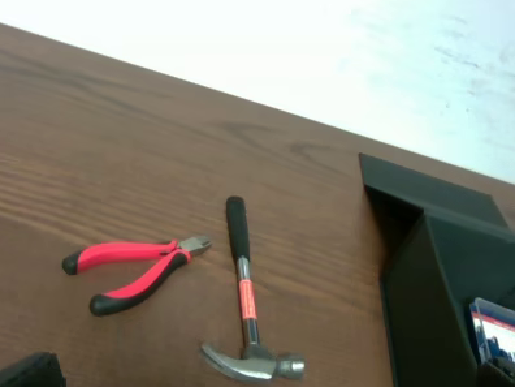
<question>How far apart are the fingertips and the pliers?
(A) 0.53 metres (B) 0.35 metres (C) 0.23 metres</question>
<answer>(C) 0.23 metres</answer>
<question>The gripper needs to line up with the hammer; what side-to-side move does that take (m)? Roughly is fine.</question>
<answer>0.01 metres to the left</answer>
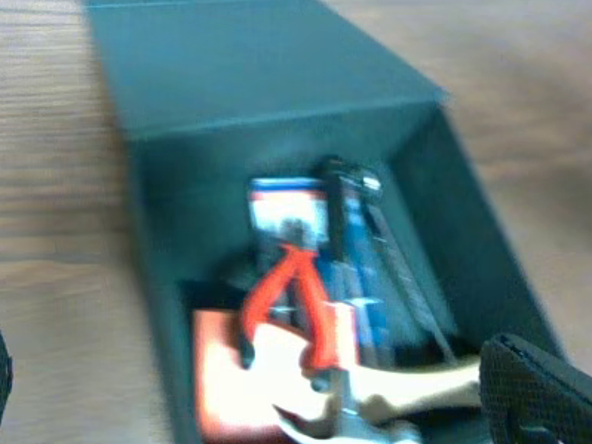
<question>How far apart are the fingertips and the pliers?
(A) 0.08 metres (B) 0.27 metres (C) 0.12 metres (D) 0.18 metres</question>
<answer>(D) 0.18 metres</answer>
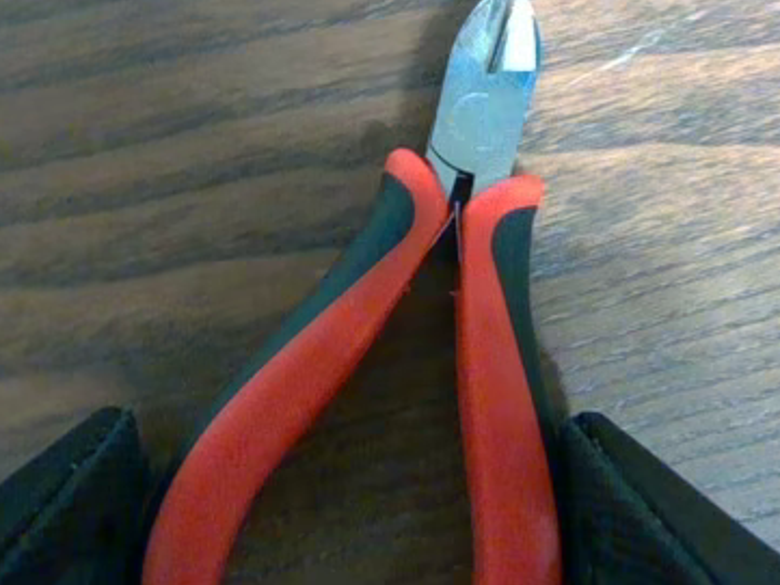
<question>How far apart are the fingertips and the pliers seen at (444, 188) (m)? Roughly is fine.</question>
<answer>0.04 metres</answer>
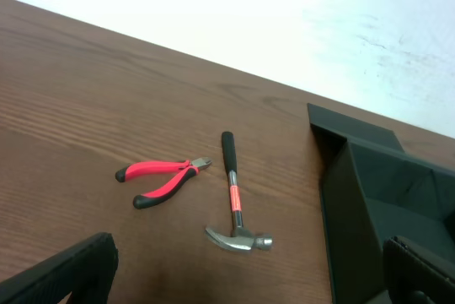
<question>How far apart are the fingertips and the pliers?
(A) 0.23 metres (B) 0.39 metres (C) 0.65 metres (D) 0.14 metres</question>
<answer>(A) 0.23 metres</answer>
